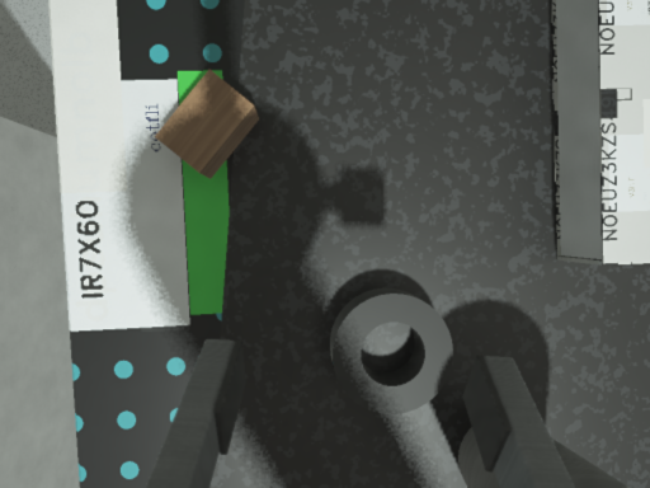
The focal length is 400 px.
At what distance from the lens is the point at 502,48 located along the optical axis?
0.21 meters

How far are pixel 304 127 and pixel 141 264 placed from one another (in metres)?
0.11

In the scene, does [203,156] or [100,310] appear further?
[100,310]

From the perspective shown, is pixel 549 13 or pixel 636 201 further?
pixel 549 13

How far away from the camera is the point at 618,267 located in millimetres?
223

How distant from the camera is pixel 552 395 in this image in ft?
0.73

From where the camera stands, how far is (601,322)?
0.734 feet

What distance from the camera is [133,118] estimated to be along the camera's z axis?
0.675ft

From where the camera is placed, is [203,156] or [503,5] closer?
[203,156]

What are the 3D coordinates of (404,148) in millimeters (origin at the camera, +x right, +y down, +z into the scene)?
(42, -51, 214)

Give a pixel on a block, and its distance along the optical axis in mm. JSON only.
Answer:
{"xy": [208, 125], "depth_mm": 185}

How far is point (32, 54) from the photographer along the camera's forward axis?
1.00 meters

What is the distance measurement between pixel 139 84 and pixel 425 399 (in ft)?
0.70

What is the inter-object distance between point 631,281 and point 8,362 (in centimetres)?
79.9

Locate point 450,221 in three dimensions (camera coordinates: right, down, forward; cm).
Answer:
(6.7, -1.2, 21.7)

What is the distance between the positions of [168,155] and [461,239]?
16.0cm

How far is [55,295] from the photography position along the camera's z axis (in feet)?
2.49

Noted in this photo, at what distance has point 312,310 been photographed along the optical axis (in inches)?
8.44
